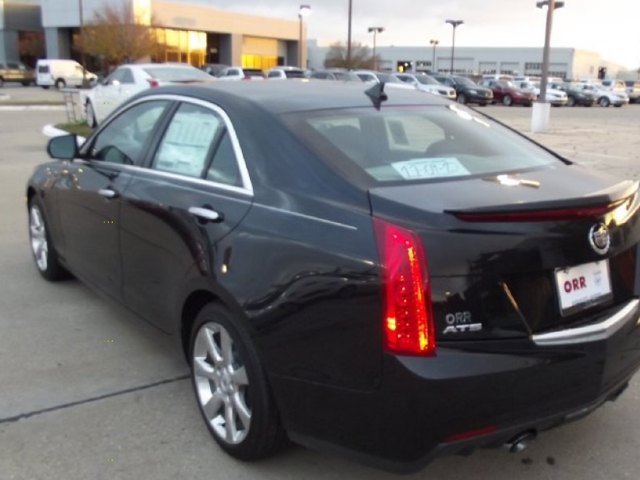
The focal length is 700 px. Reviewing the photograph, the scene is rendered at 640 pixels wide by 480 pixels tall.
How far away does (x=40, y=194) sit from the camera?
5408mm

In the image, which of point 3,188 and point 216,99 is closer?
point 216,99

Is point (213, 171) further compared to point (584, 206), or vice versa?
point (213, 171)

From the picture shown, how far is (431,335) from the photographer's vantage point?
239cm

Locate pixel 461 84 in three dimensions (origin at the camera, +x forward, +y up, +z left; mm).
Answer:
(38389, 8520, -7781)

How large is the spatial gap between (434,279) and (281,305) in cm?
63

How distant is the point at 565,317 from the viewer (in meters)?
2.63

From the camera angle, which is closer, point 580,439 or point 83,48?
point 580,439

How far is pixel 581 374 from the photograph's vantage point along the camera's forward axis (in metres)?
2.60

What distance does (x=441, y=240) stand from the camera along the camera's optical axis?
2.41m

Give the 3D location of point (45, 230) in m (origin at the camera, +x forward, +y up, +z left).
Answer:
(5.40, 0.07, 2.06)

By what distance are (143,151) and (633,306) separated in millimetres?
2674

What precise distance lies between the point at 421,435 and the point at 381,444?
0.53ft

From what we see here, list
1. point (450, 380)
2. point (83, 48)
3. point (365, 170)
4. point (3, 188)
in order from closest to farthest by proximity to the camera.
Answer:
point (450, 380)
point (365, 170)
point (3, 188)
point (83, 48)

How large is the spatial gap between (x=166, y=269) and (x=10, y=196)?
6599 millimetres

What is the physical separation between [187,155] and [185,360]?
3.40ft

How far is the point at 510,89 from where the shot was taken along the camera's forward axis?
131ft

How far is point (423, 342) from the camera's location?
94.0 inches

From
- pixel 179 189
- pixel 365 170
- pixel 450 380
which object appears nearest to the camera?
pixel 450 380

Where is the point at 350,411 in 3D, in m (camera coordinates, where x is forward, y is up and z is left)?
(2.54, -0.62, -0.11)

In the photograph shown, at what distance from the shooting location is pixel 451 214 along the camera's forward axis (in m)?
2.45

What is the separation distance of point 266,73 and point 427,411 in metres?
32.3

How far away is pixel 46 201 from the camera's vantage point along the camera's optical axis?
5250 millimetres
